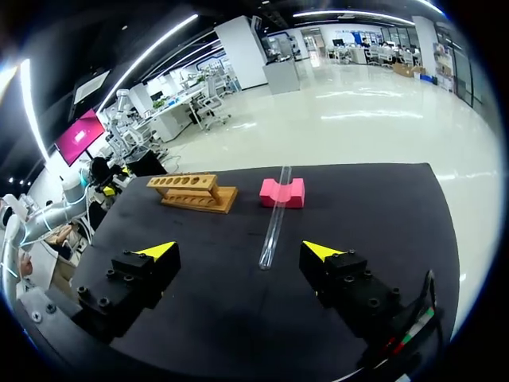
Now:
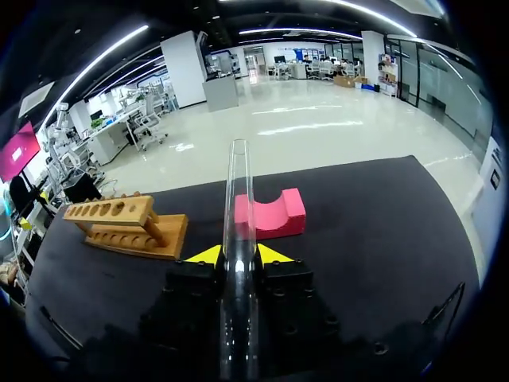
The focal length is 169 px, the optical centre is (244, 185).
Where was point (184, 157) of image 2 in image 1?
[246, 137]
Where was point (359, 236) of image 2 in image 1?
[341, 219]
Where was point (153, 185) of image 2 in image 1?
[216, 162]
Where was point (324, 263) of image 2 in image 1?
[309, 229]
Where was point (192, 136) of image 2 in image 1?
[254, 118]
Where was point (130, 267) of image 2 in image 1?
[194, 218]
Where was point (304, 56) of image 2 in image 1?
[362, 40]
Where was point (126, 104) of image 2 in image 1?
[187, 86]
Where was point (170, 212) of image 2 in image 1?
[226, 185]
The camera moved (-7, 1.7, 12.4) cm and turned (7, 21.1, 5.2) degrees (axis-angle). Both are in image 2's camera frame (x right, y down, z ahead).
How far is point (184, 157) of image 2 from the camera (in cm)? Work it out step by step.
Same point in image 1: (246, 137)
Lens distortion: small
With the camera's turn undone = (246, 137) rotated by (-7, -21.1, -5.2) degrees = (178, 159)
Parallax in x = 178 - 184 = -6 px, too small to triangulate
Estimated depth: about 214.8 cm
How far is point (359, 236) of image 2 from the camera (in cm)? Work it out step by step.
Same point in image 1: (341, 219)
Lens distortion: too large to triangulate
Estimated depth: about 16.7 cm
